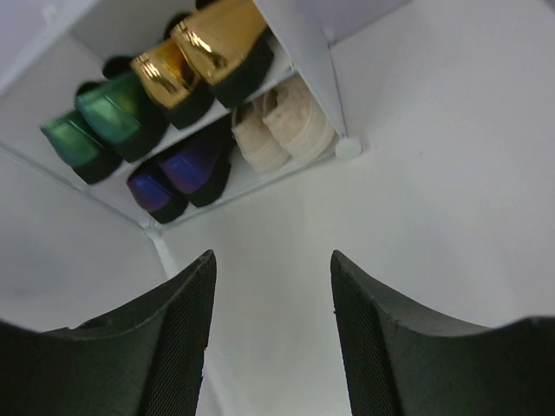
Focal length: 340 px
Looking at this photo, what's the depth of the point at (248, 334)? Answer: Somewhere near 437 mm.
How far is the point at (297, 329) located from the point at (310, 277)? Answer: Estimated: 64 mm.
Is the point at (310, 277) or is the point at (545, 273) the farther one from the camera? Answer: The point at (310, 277) is more distant.
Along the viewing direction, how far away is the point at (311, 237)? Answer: It's roughly 452 mm from the lens.
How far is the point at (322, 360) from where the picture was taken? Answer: Roughly 370 mm.
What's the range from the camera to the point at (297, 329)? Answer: 402 mm or so.
